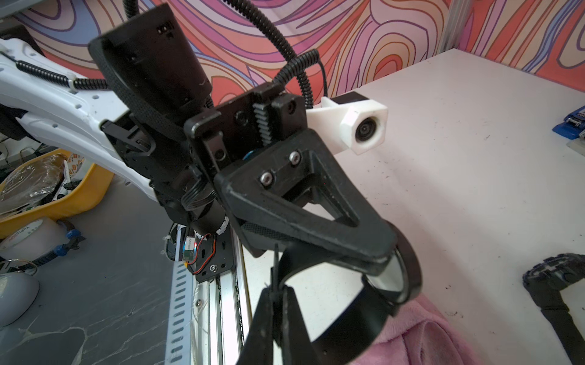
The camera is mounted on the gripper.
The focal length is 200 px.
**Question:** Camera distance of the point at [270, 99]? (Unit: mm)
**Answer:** 131 millimetres

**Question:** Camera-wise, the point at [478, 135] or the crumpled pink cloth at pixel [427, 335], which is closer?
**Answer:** the crumpled pink cloth at pixel [427, 335]

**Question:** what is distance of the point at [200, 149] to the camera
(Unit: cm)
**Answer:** 11.6 centimetres

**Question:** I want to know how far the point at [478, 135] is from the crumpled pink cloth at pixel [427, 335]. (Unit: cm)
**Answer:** 37.7 centimetres

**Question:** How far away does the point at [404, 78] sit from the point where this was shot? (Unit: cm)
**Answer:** 57.3 centimetres

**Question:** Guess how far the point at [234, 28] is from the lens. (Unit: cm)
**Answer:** 47.9 centimetres

